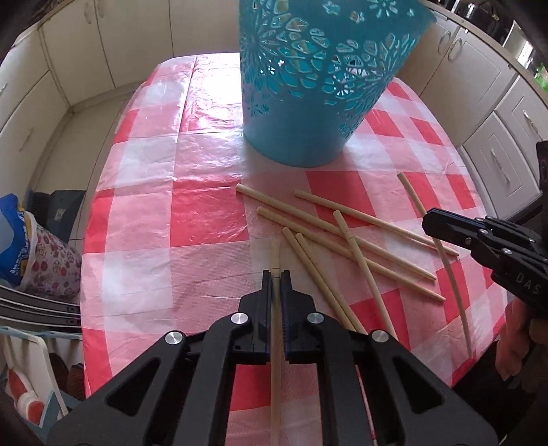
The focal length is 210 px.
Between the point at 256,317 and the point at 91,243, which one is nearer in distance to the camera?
the point at 256,317

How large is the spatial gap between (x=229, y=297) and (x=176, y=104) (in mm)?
208

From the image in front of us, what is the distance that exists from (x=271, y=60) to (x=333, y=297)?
154 mm

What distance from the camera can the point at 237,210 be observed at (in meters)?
0.152

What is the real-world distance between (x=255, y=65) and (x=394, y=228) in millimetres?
167

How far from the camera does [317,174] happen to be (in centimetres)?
17.9

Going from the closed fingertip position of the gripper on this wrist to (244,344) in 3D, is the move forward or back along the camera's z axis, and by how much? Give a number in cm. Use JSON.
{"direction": "back", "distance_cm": 6.4}

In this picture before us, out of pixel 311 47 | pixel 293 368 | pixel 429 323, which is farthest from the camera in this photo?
pixel 429 323

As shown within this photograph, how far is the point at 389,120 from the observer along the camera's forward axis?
0.241 m

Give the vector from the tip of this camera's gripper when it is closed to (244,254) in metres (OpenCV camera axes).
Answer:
(-0.019, -0.014, 0.009)

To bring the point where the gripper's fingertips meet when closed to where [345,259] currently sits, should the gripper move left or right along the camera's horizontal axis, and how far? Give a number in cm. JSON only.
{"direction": "right", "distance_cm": 5.4}

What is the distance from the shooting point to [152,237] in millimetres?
132

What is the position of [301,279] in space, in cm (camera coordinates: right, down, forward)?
(1.9, 3.8, 13.8)

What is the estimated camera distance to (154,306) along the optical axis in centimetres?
11.3

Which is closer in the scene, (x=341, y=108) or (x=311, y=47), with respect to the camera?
(x=311, y=47)

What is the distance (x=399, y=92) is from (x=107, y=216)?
47.7 centimetres

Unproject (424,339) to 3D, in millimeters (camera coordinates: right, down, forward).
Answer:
(132, 100, 126)

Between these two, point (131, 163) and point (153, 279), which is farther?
point (131, 163)

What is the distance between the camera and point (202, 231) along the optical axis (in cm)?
14.1

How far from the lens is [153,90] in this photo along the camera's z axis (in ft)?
0.658

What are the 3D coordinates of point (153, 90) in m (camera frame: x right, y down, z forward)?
(-0.153, -0.172, 0.201)

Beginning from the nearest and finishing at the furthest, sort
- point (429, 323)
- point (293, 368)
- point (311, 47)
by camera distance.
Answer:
point (311, 47) < point (293, 368) < point (429, 323)

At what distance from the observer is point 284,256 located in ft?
0.470

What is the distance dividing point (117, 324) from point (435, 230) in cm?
23.3

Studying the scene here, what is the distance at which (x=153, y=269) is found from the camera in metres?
0.123

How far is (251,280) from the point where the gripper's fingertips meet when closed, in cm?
1.4

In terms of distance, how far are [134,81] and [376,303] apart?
1316 millimetres
